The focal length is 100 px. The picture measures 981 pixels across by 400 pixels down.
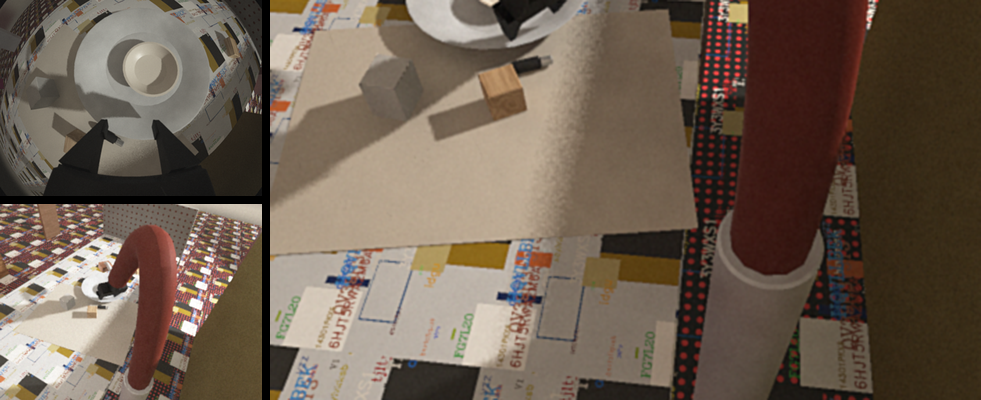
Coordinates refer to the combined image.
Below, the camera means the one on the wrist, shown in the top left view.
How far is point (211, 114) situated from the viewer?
5.49 inches

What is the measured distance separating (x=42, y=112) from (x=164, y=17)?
0.296 meters

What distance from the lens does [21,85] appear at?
152 millimetres

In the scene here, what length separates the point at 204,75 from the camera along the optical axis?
0.388 feet

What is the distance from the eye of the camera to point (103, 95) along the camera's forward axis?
0.437ft

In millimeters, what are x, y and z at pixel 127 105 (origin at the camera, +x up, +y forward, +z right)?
(-11, 137, -5)

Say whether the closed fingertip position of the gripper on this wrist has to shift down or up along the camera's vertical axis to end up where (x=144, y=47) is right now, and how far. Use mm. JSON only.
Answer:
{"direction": "up", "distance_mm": 100}

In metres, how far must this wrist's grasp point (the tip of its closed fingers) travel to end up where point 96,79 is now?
0.078

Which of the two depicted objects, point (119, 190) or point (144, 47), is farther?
point (144, 47)

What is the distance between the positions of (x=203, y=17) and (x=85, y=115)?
1.078 ft

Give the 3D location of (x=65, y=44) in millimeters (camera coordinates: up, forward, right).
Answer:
(103, 142, -126)

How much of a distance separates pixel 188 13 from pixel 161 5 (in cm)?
6.4

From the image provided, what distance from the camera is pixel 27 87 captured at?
150 mm

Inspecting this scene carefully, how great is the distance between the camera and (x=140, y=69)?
0.132 meters

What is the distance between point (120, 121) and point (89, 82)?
0.228 feet

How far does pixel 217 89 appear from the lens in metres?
0.137

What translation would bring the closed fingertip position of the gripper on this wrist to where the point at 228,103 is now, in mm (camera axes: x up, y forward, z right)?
(19, 21, 212)

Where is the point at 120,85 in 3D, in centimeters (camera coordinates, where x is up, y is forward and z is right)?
(1.8, 13.8, -1.5)

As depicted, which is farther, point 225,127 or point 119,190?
point 225,127

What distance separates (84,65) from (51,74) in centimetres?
9.0

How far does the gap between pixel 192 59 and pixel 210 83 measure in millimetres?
60

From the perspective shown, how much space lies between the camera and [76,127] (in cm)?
14.7

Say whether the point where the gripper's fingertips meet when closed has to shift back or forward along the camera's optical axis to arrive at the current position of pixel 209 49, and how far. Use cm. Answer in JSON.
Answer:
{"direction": "forward", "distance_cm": 1.8}

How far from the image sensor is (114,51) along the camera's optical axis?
136 mm
